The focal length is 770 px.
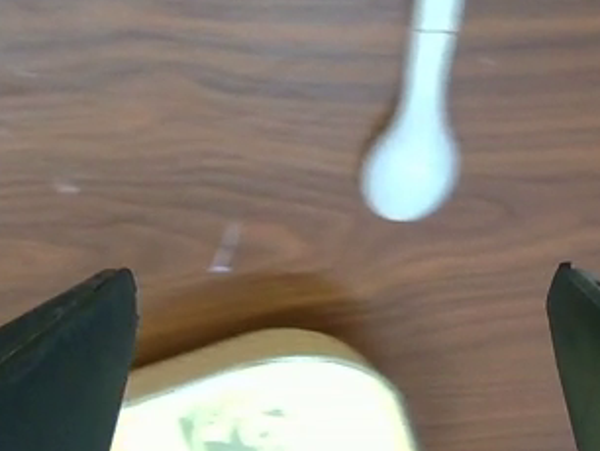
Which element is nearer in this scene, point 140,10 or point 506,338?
point 140,10

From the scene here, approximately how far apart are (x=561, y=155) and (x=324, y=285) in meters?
0.105

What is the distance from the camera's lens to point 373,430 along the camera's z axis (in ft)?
1.011

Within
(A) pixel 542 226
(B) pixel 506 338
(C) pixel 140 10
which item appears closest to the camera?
(C) pixel 140 10

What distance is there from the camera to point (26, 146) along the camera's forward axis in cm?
25.5

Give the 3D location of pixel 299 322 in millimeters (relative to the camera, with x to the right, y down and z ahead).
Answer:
(0, 39, 319)

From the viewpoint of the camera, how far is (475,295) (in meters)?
0.325

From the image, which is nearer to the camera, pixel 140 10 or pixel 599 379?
pixel 599 379

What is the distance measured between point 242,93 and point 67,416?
0.156 m

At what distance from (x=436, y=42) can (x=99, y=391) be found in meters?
0.167

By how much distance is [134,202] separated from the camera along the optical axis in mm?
273

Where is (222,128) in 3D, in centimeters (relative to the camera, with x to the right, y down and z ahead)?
(-2.6, -3.3, 26.1)

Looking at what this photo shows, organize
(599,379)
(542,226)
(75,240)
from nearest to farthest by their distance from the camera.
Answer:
(599,379), (75,240), (542,226)

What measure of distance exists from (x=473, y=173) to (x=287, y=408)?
126 mm

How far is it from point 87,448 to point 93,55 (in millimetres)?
147

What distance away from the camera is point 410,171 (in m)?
0.276

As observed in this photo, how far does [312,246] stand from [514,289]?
0.308 ft

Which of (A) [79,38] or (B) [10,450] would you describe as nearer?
(B) [10,450]

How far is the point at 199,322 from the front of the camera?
311 mm

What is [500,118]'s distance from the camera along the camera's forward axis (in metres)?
0.275

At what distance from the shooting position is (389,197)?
0.927ft

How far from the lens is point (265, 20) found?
241mm

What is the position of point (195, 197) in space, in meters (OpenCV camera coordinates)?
(-0.037, -0.010, 0.276)
